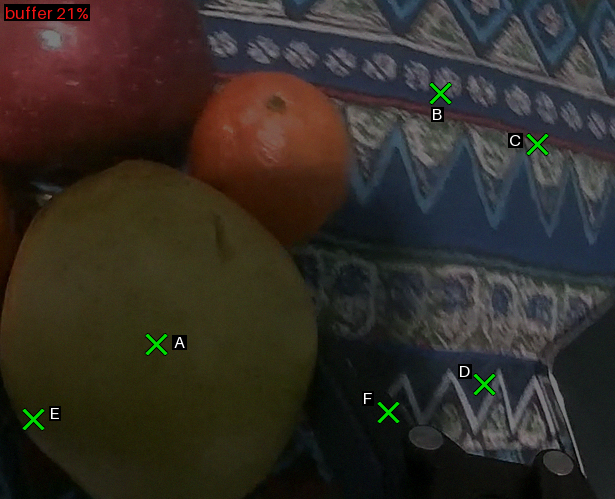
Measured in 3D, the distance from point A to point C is 15.7 centimetres.
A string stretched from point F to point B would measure 12.0 centimetres.
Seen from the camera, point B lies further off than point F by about 7.8 centimetres.
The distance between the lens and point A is 8.1 centimetres.
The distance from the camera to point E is 8.4 centimetres.
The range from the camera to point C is 17.3 centimetres.
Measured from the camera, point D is 14.8 centimetres away.
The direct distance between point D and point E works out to 12.9 centimetres.
